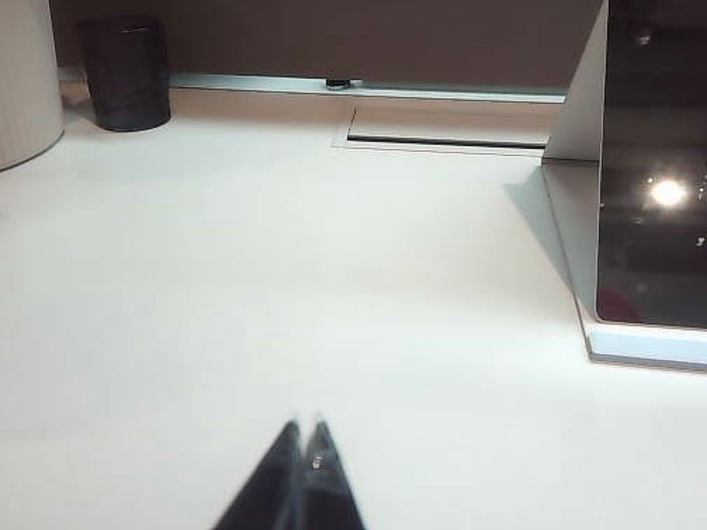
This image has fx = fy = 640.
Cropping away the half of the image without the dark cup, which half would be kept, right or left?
left
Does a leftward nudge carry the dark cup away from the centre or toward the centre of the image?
away from the centre
